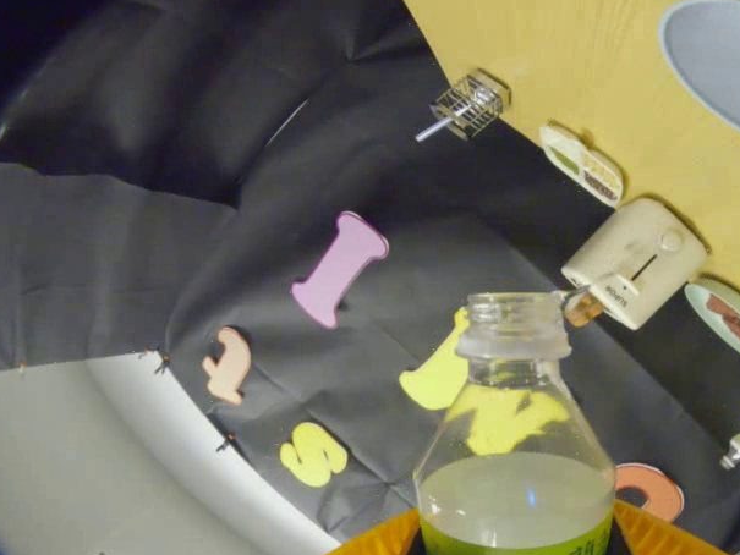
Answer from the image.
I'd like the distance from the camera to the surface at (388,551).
Around 9.1 centimetres
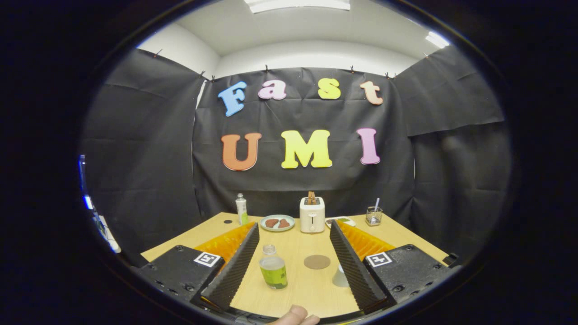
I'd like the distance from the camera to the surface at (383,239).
Around 48.6 centimetres
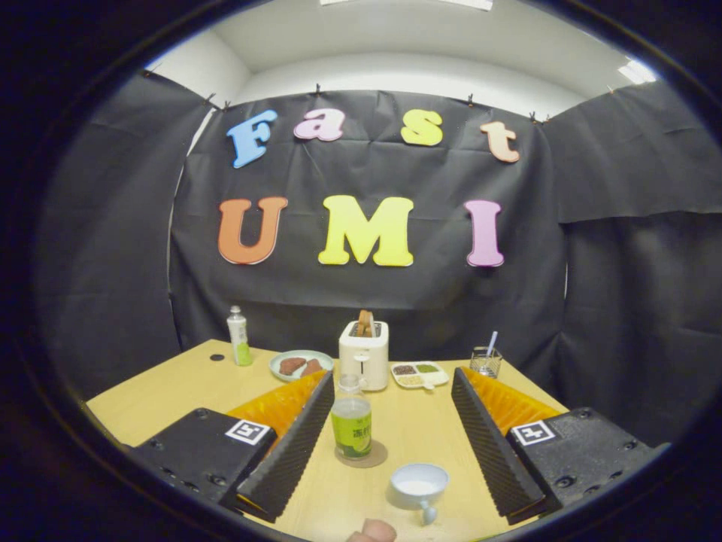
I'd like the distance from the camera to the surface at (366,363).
Around 57.3 centimetres
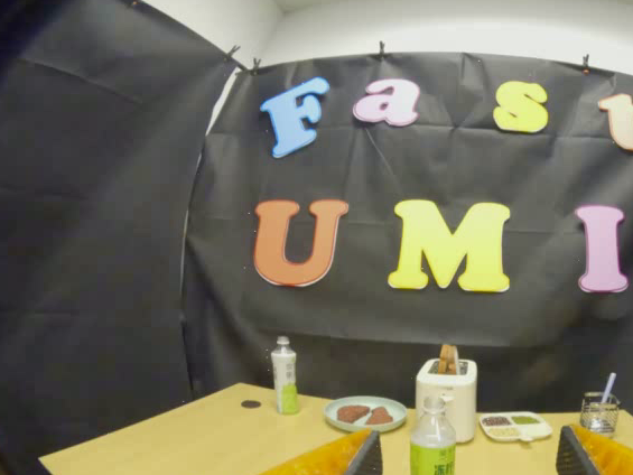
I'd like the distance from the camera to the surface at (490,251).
Around 92.8 centimetres
